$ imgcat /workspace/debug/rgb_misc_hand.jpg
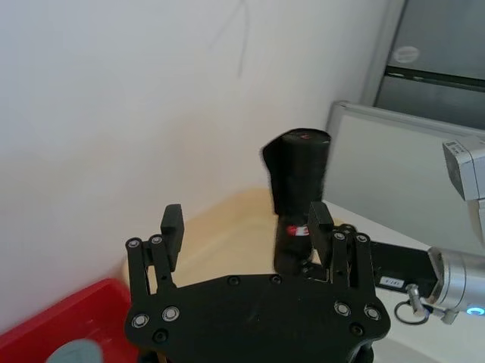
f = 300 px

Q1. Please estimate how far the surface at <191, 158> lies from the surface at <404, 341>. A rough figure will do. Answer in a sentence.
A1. It's about 42 cm.

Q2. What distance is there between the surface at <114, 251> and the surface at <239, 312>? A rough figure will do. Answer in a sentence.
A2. It's about 35 cm.

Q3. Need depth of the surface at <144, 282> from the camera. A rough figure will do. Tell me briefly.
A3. 13 cm from the camera.

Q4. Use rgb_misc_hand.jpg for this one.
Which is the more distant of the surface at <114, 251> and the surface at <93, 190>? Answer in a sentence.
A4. The surface at <114, 251> is the farther one.

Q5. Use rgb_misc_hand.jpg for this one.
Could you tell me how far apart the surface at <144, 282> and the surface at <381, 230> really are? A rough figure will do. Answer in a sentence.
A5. I get 66 cm.

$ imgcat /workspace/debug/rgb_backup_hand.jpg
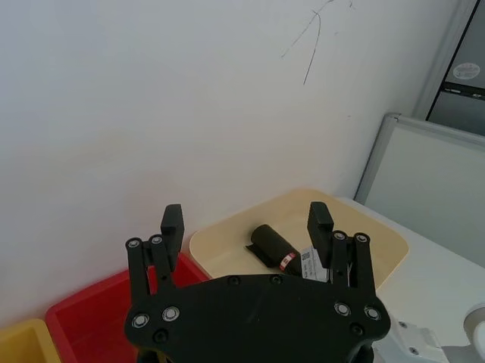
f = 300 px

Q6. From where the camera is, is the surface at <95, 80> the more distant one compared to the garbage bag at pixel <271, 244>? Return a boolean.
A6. false

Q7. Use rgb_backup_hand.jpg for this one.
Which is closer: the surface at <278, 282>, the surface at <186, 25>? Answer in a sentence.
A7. It's the surface at <278, 282>.

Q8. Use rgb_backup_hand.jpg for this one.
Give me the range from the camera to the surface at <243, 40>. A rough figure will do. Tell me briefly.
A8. Depth: 39 cm.

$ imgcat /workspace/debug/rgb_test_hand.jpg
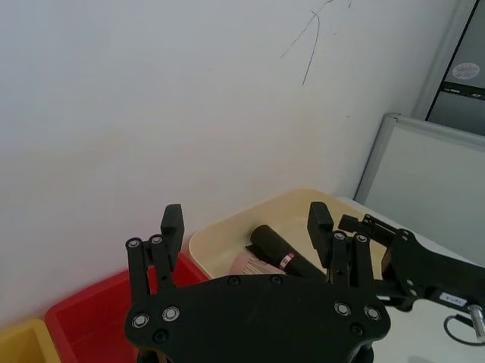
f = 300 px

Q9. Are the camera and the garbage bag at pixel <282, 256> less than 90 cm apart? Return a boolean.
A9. true

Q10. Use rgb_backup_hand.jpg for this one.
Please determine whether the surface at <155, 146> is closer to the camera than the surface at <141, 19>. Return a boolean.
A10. false

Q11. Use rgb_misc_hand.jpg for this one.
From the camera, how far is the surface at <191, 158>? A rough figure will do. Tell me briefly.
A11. Approximately 46 cm.

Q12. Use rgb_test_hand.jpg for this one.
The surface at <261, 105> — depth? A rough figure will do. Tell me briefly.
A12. Estimated at 47 cm.

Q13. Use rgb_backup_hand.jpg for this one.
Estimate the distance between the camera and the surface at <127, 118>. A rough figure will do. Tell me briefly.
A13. 32 cm or so.

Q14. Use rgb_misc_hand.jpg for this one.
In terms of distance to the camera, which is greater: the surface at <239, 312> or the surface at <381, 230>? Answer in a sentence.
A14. The surface at <381, 230> sits farther back.

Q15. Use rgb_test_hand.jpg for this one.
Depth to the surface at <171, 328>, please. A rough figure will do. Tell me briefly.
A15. 10 cm, roughly.

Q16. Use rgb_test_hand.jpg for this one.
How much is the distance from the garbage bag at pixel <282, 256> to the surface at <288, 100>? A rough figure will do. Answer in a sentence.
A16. It comes to 26 cm.

